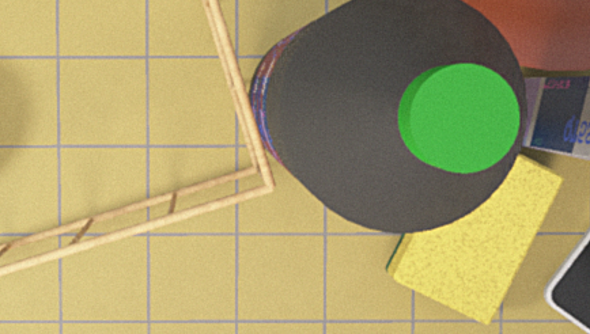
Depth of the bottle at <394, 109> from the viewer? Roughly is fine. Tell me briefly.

In camera coordinates, the bottle at <394, 109> has a depth of 287 mm.

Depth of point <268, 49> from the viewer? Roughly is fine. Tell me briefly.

In camera coordinates, point <268, 49> has a depth of 572 mm.

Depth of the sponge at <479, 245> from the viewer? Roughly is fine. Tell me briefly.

In camera coordinates, the sponge at <479, 245> has a depth of 564 mm.

